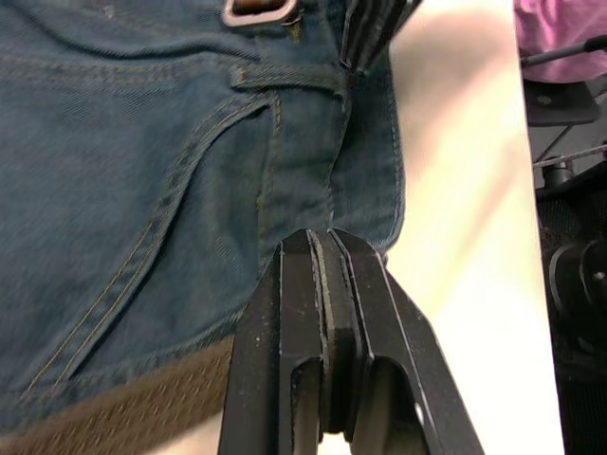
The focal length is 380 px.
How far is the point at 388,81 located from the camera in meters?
0.213

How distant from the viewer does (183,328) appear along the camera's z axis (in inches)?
5.68

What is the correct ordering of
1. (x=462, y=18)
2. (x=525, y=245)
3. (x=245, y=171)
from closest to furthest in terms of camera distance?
(x=245, y=171) < (x=525, y=245) < (x=462, y=18)

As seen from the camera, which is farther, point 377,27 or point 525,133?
point 525,133

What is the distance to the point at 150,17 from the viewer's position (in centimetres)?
19.7

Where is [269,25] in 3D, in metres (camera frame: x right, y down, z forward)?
(-0.018, -0.113, 0.208)

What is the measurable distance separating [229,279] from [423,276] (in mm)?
111

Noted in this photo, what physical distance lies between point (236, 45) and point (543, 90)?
2.924 feet

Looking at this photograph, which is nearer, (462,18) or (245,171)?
(245,171)

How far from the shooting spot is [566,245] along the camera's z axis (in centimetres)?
30.4

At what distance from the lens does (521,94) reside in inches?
11.78

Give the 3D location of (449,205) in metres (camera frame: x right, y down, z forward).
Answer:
(0.092, -0.013, 0.230)

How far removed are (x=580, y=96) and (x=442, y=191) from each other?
0.901m

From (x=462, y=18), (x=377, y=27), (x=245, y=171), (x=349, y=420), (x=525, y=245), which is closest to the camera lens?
(x=349, y=420)

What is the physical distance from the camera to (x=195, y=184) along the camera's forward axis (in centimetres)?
16.9

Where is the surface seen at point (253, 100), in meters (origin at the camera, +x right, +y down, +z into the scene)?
(-0.025, -0.065, 0.193)

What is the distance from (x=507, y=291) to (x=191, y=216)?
0.615ft

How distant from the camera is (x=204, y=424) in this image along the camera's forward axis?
0.145m

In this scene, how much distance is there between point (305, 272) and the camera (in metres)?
0.070

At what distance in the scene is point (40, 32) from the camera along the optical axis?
6.95 inches

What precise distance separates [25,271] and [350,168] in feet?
0.491

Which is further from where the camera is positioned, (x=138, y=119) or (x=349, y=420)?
(x=138, y=119)

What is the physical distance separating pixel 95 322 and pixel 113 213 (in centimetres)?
4.6
